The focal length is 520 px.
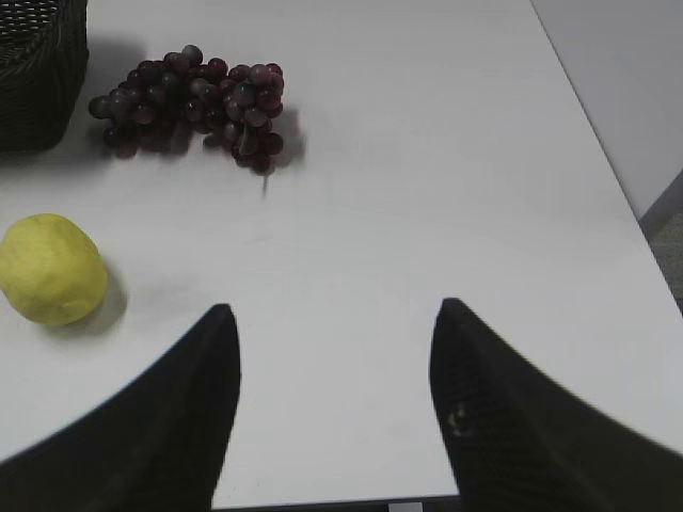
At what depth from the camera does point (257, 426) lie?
0.33 meters

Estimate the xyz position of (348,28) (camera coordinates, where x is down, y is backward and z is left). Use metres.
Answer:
(-0.232, -0.585, -0.005)

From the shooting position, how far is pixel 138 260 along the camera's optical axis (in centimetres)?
39.6

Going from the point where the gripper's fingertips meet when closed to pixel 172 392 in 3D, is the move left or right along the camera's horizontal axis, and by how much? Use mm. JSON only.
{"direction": "left", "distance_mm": 26}

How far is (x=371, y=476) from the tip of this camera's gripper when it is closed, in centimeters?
22.2

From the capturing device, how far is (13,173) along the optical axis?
44.5 centimetres

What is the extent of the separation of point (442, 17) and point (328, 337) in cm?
41.9

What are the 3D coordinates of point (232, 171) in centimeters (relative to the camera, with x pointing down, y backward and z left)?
(-5.7, -45.2, 9.6)

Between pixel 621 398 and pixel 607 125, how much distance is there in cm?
25.5

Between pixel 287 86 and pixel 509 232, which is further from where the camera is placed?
pixel 287 86

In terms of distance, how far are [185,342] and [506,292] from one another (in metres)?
0.33

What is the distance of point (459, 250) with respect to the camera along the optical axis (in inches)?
16.12

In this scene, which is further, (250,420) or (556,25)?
(556,25)

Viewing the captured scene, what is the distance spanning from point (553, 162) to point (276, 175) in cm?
24.5

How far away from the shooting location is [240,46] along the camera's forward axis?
56.0 cm

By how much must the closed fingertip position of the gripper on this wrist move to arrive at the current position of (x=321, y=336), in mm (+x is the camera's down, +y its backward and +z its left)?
(44, -241, 14)

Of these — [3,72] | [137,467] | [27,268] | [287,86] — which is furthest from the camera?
[287,86]

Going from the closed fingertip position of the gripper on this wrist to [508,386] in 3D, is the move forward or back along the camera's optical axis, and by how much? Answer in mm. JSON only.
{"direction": "back", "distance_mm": 38}

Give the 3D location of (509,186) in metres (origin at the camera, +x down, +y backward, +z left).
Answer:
(-0.043, -0.451, -0.142)

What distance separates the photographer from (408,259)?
40.3 centimetres

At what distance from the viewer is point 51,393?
335 millimetres

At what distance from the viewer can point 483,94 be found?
1.713 feet

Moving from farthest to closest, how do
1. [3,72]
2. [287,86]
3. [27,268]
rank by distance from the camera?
[287,86] → [3,72] → [27,268]

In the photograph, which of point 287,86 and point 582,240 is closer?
point 582,240

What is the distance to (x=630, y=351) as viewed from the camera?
36.4cm

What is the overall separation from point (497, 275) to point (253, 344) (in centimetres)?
18.7

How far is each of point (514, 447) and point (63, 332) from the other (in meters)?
0.36
